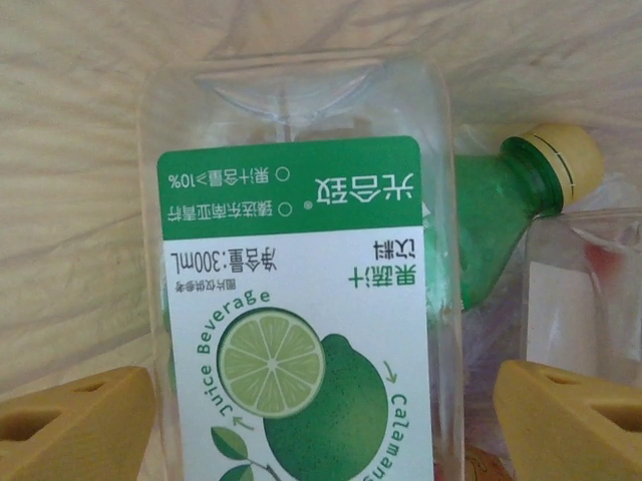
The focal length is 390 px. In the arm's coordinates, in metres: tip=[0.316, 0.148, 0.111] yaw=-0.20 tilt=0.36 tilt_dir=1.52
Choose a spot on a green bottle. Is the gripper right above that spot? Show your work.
Green bottle: at (567, 152)
Going straight down, the gripper lands at: (330, 290)
Error right in the image: about 0.099 m
Error up in the image: about 0.064 m
Image right, in the arm's axes = (cos(yaw), sin(yaw)) = (cos(-0.20), sin(-0.20)) = (0.980, -0.199)
Image up, in the arm's axes = (-sin(yaw), cos(yaw)) = (0.199, 0.980)
Move = error right * image right + error up * image up = 0.099 * (0.980, -0.199) + 0.064 * (0.199, 0.980) = (0.110, 0.043) m
Target = tip + move = (0.316, 0.148) + (0.110, 0.043) = (0.426, 0.191) m
Distance to move = sqrt(0.110^2 + 0.043^2) = 0.118 m
Lined up (within 0.02 m)? 0.118 >= 0.02, so no
